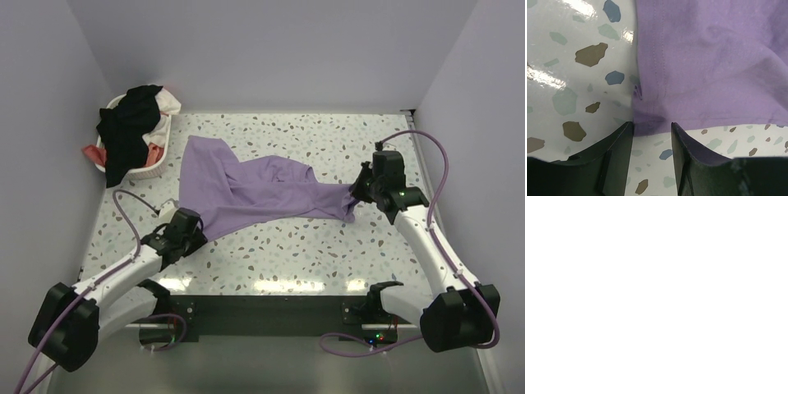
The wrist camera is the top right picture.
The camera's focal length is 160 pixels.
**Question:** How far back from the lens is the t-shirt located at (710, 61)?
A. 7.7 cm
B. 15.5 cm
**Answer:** B

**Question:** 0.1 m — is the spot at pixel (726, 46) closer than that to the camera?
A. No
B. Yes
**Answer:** A

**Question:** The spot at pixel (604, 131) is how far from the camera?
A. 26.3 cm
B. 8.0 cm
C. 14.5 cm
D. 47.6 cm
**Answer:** C

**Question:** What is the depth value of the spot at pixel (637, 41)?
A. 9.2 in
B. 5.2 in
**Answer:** B

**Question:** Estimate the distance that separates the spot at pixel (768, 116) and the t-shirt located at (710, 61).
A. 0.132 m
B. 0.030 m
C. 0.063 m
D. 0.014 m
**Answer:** A

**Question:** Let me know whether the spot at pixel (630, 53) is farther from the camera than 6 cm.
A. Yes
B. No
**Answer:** A

